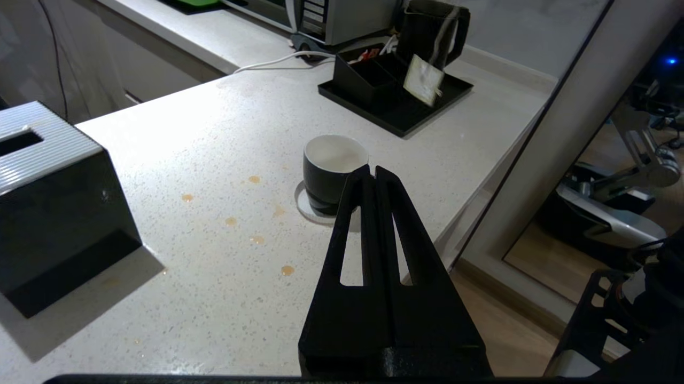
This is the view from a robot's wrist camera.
**Question:** For the black tray at x=395, y=114 and the cup at x=336, y=165, which is farther from the camera?
**Answer:** The black tray.

**Question:** what depth is the point at x=75, y=352 at
Roughly is fine.
**Answer:** 35 cm.

**Question:** Tell me how far into the scene the black kettle at x=433, y=26 sits, measured from the camera. Roughly is fine.
**Answer:** 76 cm.

**Question:** Which object lies further away from the lens, the point at x=607, y=169 or the point at x=544, y=298?
**Answer:** The point at x=607, y=169.

**Question:** Can you tell how far the point at x=107, y=285 is from the camera? Roughly is fine.
**Answer:** 41 cm.

**Question:** I'd like the distance from the camera to the point at x=564, y=310. Roughly is fine.
**Answer:** 132 cm.

